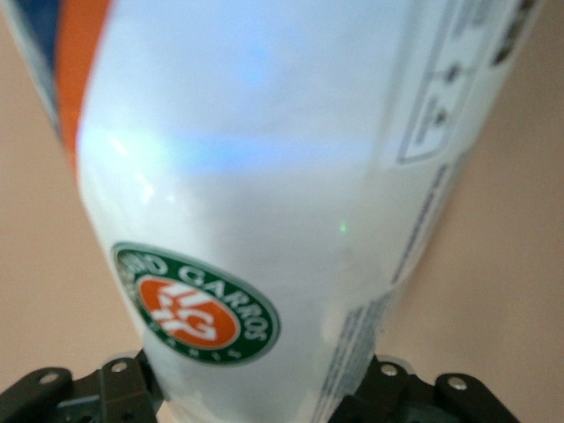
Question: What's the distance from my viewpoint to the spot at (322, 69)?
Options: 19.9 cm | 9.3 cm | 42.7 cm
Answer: 9.3 cm

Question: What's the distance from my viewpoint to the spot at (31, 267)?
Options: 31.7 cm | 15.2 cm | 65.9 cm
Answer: 31.7 cm

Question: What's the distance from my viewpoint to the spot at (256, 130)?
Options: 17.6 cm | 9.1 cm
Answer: 9.1 cm

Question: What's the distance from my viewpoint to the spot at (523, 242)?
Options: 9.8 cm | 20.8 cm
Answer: 20.8 cm

